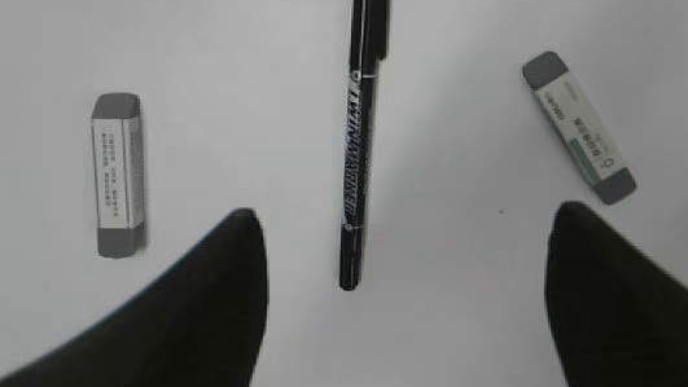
Pushed sideways the long way to the frame's border, which border does the eraser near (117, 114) hit, left or right?
A: left B: right
=> B
Which side of the eraser would you tap to send it toward the middle of the picture, right or left?
A: right B: left
=> B
